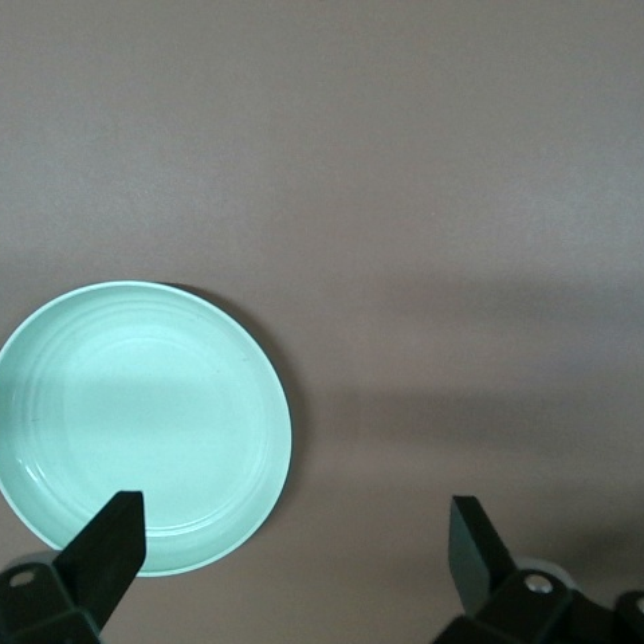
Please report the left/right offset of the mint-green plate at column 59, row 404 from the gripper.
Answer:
Left 17.4 cm
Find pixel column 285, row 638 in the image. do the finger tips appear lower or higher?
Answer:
Higher
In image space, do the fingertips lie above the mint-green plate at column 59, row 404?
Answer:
No
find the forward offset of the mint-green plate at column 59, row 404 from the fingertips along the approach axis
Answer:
18.8 cm
